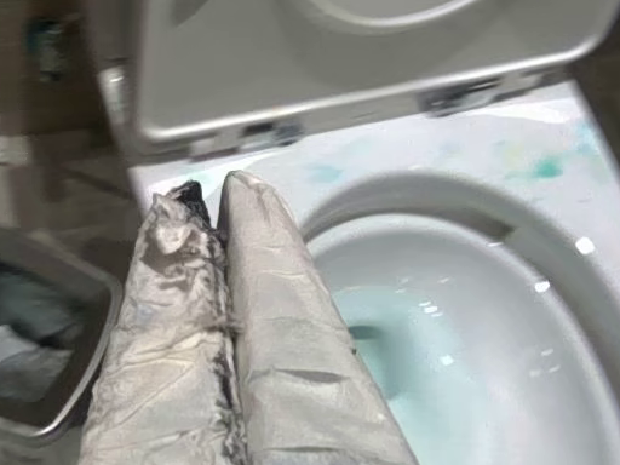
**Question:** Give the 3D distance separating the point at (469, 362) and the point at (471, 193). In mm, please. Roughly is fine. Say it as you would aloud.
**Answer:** One hundred sixty-eight millimetres.

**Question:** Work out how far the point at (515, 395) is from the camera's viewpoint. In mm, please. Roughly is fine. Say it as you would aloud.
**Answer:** Seven hundred fifty-seven millimetres.

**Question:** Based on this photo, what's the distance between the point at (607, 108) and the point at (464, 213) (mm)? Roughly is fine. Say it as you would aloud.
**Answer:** Four hundred seventy-three millimetres.

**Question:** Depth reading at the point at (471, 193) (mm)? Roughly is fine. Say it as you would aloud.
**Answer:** Seven hundred eight millimetres.

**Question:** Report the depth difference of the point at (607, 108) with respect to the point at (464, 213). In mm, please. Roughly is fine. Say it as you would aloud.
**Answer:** Three hundred eighty-two millimetres.

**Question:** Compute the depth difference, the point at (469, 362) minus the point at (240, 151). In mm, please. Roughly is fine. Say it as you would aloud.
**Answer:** One hundred five millimetres.

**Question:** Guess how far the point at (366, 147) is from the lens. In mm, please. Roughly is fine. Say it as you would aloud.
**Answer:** Six hundred eighty-eight millimetres.

